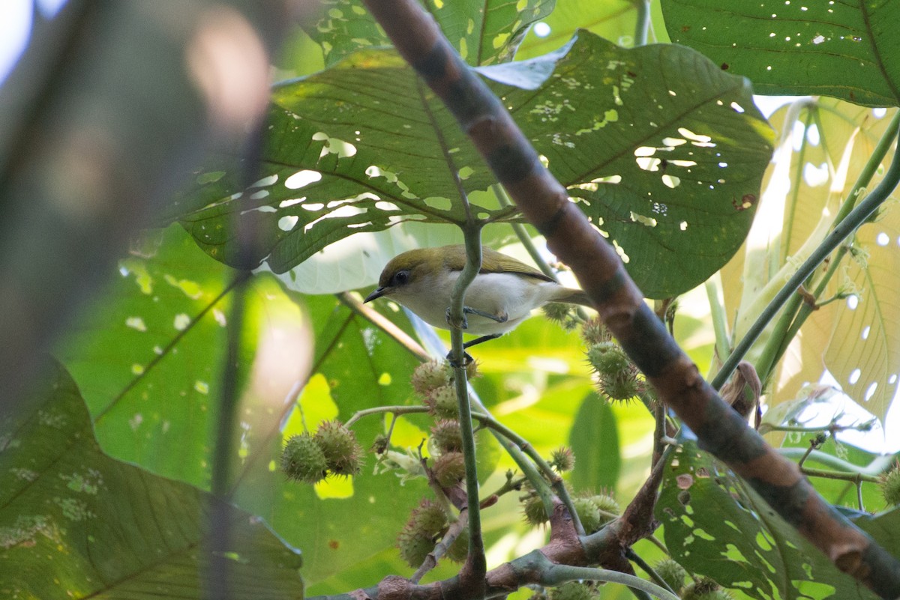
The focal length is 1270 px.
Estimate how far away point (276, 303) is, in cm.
69.4
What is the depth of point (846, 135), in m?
0.707
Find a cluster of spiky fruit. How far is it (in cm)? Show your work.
Position in the image: (445, 419)
Edge pixels: (436, 360), (451, 486)
Size in the image = sqrt((451 - 436)^2 + (486 - 360)^2) = 127 px
True size: about 5.7 cm
Distance from the camera = focal length * true size / size in the image = 1270 * 5.7 / 127 = 57.0 cm
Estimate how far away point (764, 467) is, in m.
0.390
